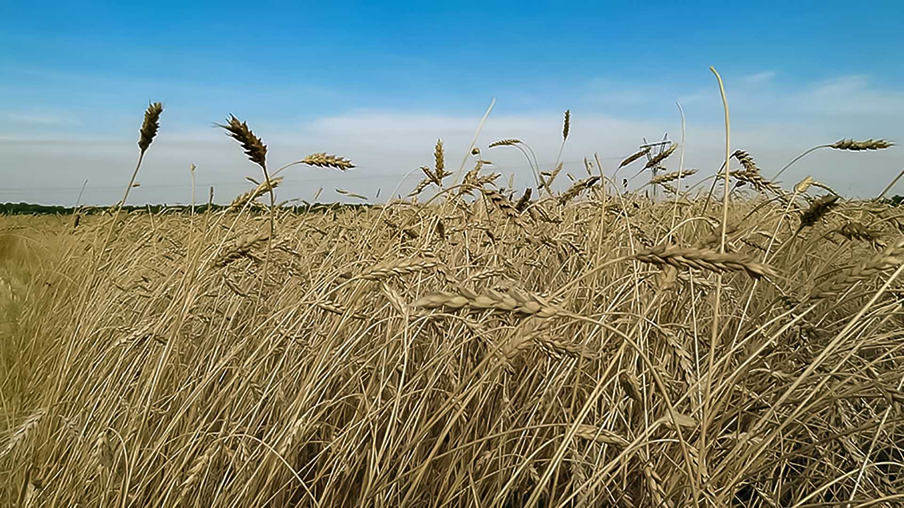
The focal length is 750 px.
**Question:** How far does the bent wheat stalk at x=842, y=146 lie from the point of view of this shot?
(A) 134.1 centimetres
(B) 91.5 centimetres
(C) 62.5 centimetres
**Answer:** (B)

